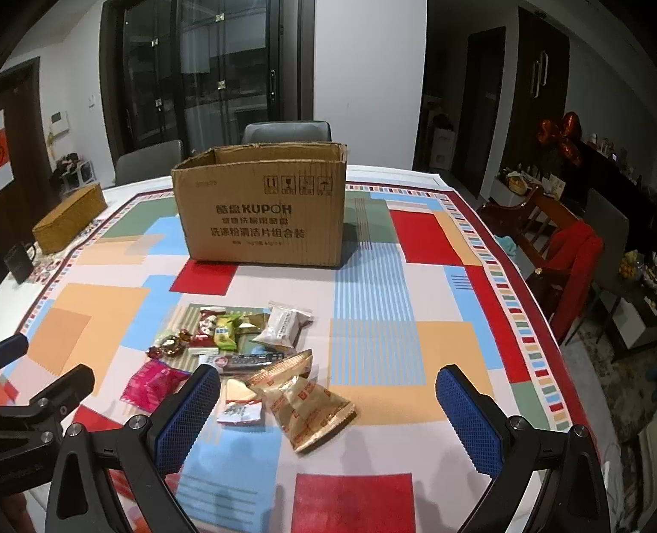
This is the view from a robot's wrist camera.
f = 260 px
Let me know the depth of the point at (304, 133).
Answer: Seen from the camera, the point at (304, 133) lies at a depth of 953 millimetres.
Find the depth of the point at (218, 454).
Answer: The point at (218, 454) has a depth from the camera of 170 millimetres.
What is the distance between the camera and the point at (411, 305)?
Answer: Looking through the camera, the point at (411, 305) is about 321 millimetres away.
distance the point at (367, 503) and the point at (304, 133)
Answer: The estimated distance from the point at (304, 133) to the point at (367, 503) is 1089 millimetres.
